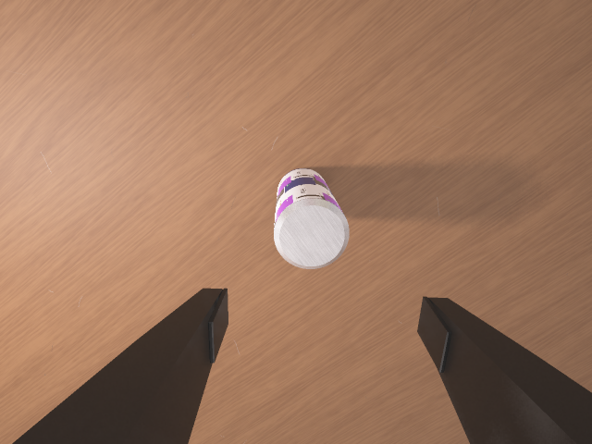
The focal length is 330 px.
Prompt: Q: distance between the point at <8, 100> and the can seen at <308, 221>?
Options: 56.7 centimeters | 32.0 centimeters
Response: 32.0 centimeters

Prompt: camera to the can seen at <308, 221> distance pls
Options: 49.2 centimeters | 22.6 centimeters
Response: 22.6 centimeters

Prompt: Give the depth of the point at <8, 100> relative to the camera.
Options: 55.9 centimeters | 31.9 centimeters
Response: 31.9 centimeters

